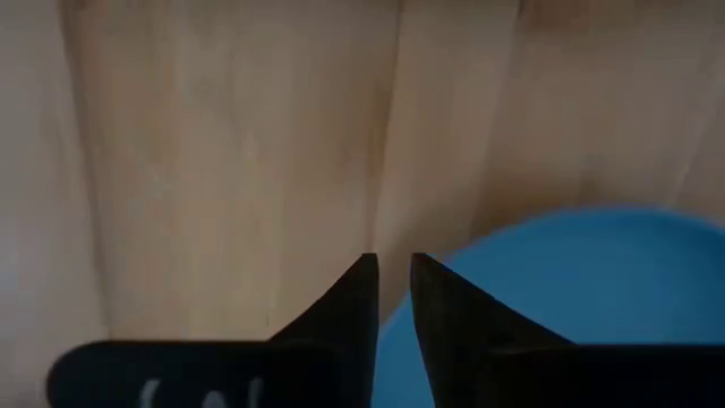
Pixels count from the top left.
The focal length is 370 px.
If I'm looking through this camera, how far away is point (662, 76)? 15.3 cm
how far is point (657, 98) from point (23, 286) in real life 30.5 cm
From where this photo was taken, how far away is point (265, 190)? 16.5 cm
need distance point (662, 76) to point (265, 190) 17.7 cm
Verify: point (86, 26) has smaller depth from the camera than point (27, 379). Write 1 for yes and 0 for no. 1
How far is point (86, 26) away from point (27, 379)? 18.3 cm
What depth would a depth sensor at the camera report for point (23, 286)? 17.7 cm
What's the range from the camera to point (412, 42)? 14.7 cm
